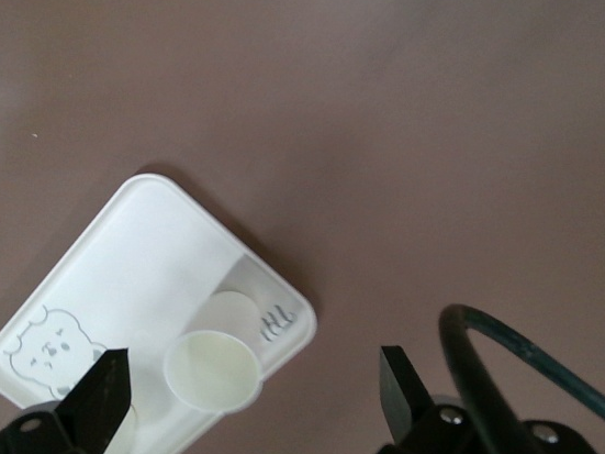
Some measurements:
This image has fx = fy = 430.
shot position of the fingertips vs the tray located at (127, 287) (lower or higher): lower
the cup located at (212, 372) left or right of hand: left
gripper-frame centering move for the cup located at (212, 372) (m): left: 0.047, down: 0.110
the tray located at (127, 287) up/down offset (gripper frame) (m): down: 0.053
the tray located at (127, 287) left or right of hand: left
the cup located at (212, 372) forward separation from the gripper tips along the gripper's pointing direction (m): 0.186
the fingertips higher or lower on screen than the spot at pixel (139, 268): lower
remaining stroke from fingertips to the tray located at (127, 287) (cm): 23.8
